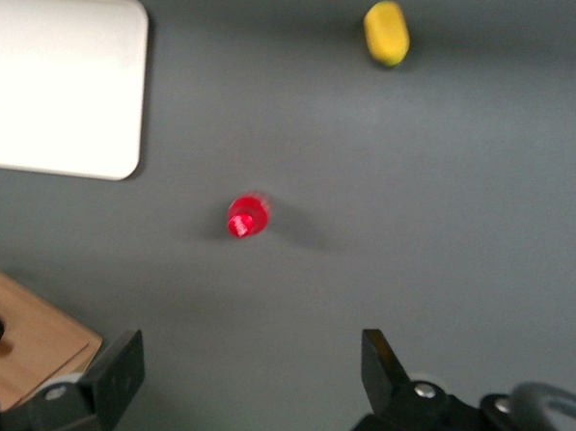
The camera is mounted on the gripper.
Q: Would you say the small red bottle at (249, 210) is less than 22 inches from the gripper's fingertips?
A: yep
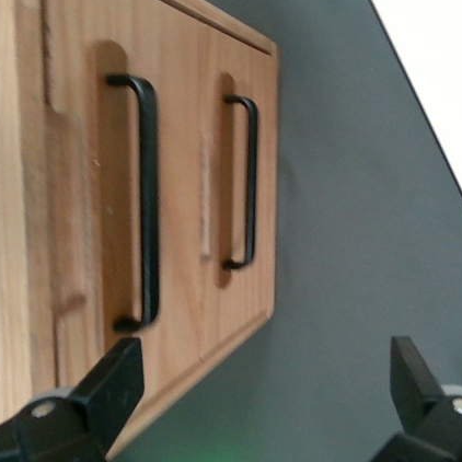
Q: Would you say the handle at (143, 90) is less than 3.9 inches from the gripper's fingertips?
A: nope
